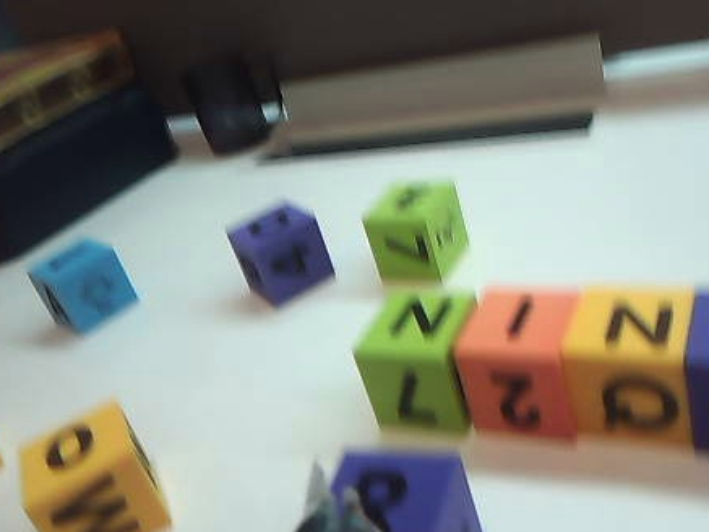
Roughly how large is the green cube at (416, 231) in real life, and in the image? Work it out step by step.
Actual size ≈ 7.1 cm
Endpoints: (367, 234), (465, 229)
Size in pixels = sqrt((465 - 367)^2 + (234 - 229)^2) = 98 px
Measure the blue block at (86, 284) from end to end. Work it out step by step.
Actual size ≈ 6.3 cm
Endpoints: (48, 306), (121, 265)
Size in pixels = sqrt((121 - 48)^2 + (306 - 265)^2) = 84 px
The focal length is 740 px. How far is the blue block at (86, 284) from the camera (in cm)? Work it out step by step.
Depth = focal length * actual size / size in pixels = 740 * 6.3 / 84 = 55.5 cm
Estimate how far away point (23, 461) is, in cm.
36.0
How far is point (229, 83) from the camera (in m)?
0.848
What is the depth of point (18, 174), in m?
0.746
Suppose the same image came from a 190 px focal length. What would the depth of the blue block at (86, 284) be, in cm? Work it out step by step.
Depth = focal length * actual size / size in pixels = 190 * 6.3 / 84 = 14.2 cm
